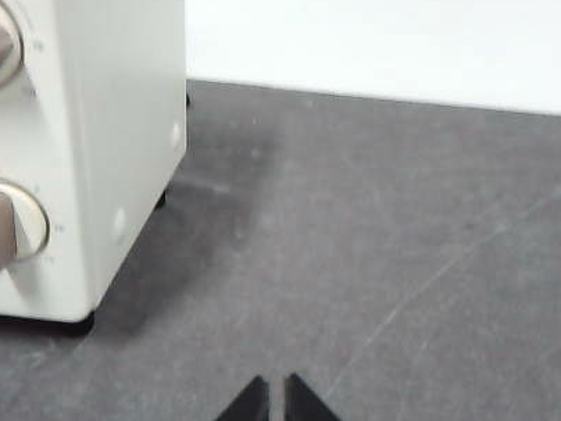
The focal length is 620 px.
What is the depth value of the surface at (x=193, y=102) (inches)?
25.7
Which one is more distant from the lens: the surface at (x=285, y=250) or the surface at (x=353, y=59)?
surface at (x=353, y=59)
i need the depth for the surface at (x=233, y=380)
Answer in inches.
11.9
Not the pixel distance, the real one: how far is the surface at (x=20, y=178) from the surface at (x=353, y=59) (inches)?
20.0
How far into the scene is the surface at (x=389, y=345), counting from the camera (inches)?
13.2
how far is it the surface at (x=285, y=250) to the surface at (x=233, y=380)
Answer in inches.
5.0
